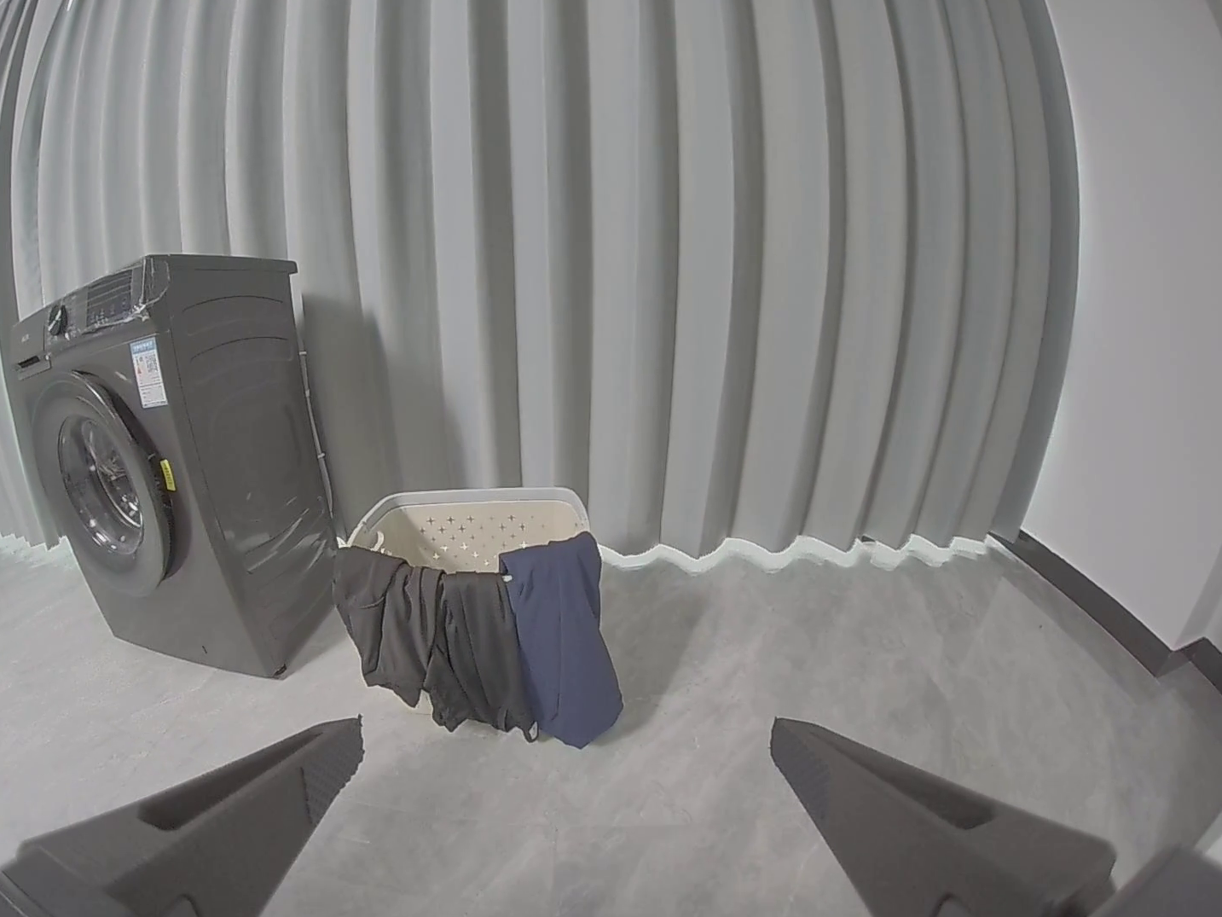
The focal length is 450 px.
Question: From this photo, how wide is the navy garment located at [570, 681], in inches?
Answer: 4.8 in.

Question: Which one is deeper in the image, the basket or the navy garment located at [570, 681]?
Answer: The basket.

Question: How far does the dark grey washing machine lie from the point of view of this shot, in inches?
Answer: 21.6 in.

